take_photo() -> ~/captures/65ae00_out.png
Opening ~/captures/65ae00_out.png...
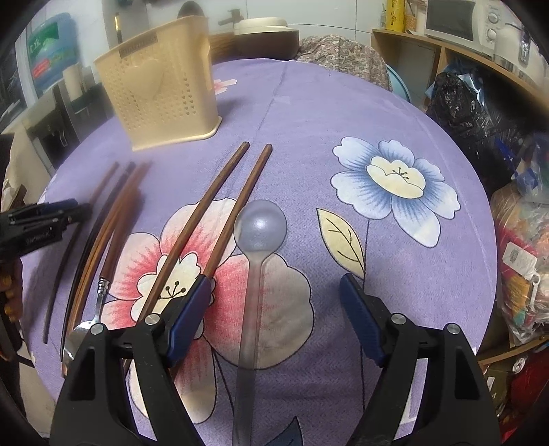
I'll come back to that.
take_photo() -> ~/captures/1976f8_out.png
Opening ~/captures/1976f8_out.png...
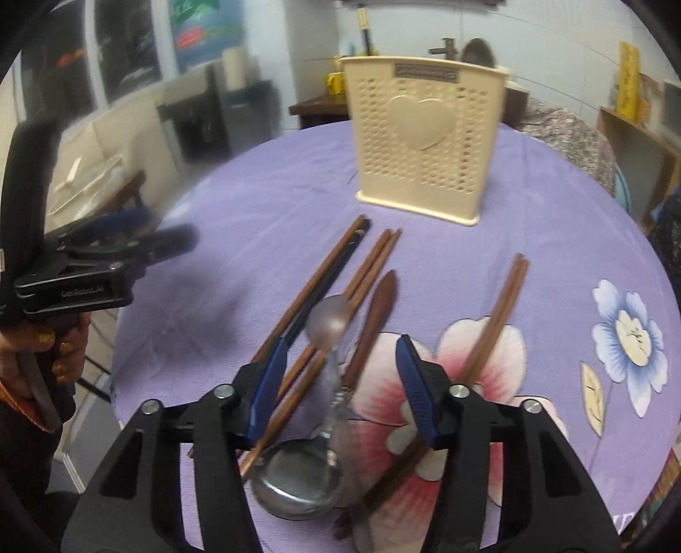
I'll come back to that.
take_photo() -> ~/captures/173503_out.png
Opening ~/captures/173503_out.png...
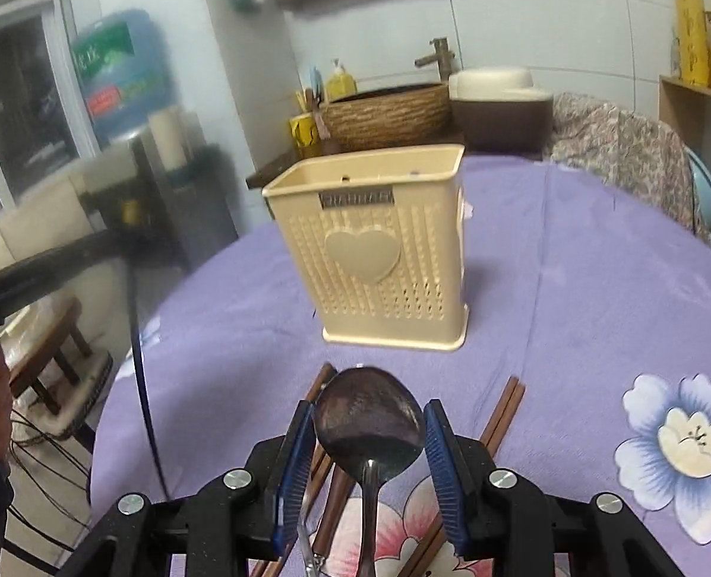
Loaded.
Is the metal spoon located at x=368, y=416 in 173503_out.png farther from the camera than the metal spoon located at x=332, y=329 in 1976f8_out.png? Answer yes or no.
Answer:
No.
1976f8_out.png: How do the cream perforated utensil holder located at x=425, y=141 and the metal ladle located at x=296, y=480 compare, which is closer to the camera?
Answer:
The metal ladle.
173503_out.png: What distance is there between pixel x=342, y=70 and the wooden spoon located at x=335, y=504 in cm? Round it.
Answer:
Around 127 cm.
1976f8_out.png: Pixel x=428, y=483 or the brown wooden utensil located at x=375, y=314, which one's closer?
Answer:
Pixel x=428, y=483.
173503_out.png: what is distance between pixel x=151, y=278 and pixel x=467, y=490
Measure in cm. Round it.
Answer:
Around 123 cm.
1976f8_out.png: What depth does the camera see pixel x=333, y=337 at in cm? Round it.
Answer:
Around 16 cm.
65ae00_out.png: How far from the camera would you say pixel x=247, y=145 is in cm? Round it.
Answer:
Around 21 cm.
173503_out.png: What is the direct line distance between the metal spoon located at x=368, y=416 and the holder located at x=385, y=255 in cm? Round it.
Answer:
Around 17 cm.
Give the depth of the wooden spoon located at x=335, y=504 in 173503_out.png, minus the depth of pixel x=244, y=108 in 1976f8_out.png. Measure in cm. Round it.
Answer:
-56 cm.
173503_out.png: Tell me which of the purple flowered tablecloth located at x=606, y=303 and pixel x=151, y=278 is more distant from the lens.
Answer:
Pixel x=151, y=278.
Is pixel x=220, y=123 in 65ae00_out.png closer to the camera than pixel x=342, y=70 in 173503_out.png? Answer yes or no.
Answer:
Yes.
